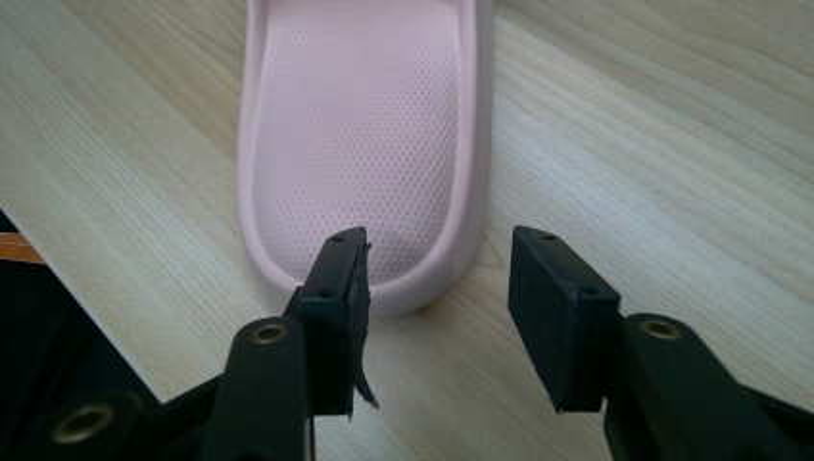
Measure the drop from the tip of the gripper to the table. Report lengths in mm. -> 40 millimeters
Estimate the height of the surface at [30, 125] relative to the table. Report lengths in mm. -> 0 millimeters
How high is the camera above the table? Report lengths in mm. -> 151 millimeters
